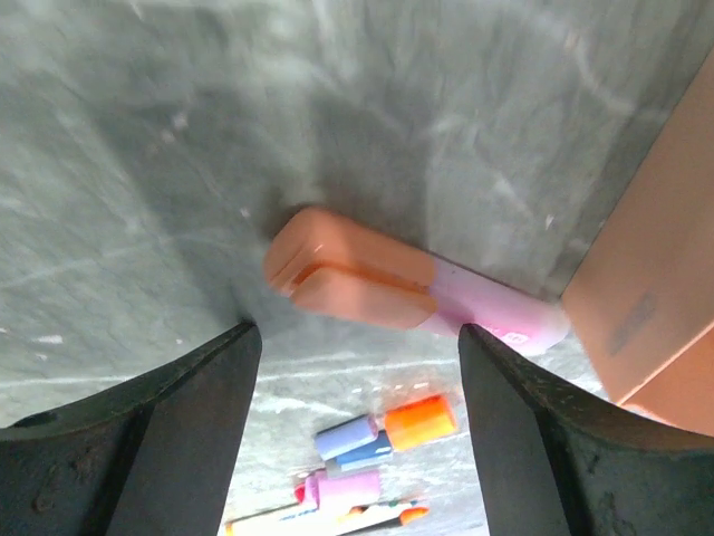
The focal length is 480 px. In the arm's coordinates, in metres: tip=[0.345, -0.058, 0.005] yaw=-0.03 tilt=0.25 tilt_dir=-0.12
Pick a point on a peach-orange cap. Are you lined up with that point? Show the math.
Peach-orange cap: at (349, 279)
Spot straight below the gripper: (350, 310)
Offset right in the image ≈ -0.002 m
Offset up in the image ≈ 0.035 m
Image right, in the arm's axes = (cos(yaw), sin(yaw)) = (cos(-0.03), sin(-0.03)) = (1.000, -0.030)
Image up, in the arm's axes = (-sin(yaw), cos(yaw)) = (0.030, 1.000)
Move = offset right × image right + offset up × image up = -0.002 × (1.000, -0.030) + 0.035 × (0.030, 1.000) = (-0.001, 0.035) m
Goal = tip + move = (0.345, -0.058) + (-0.001, 0.035) = (0.344, -0.023) m
Length of the move = √((-0.001)² + 0.035²) = 0.035 m
Lined up (within 0.02 m)? 0.035 ≥ 0.02, so no
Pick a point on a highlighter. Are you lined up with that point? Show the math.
Highlighter: at (483, 312)
Spot straight below the gripper: (350, 310)
Offset right in the image ≈ 0.042 m
Offset up in the image ≈ -0.003 m
Image right, in the arm's axes = (cos(yaw), sin(yaw)) = (cos(-0.03), sin(-0.03)) = (1.000, -0.030)
Image up, in the arm's axes = (-sin(yaw), cos(yaw)) = (0.030, 1.000)
Move = offset right × image right + offset up × image up = 0.042 × (1.000, -0.030) + (-0.003) × (0.030, 1.000) = (0.042, -0.004) m
Goal = tip + move = (0.345, -0.058) + (0.042, -0.004) = (0.387, -0.062) m
Length of the move = √(0.042² + (-0.004)²) = 0.042 m
Lined up (within 0.02 m)? 0.042 ≥ 0.02, so no
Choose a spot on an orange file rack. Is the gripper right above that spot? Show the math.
Orange file rack: at (706, 222)
Spot straight below the gripper: (350, 310)
Offset right in the image ≈ 0.079 m
Offset up in the image ≈ 0.050 m
Image right, in the arm's axes = (cos(yaw), sin(yaw)) = (cos(-0.03), sin(-0.03)) = (1.000, -0.030)
Image up, in the arm's axes = (-sin(yaw), cos(yaw)) = (0.030, 1.000)
Move = offset right × image right + offset up × image up = 0.079 × (1.000, -0.030) + 0.050 × (0.030, 1.000) = (0.081, 0.048) m
Goal = tip + move = (0.345, -0.058) + (0.081, 0.048) = (0.426, -0.010) m
Length of the move = √(0.081² + 0.048²) = 0.094 m
Lined up (within 0.02 m)? 0.094 ≥ 0.02, so no
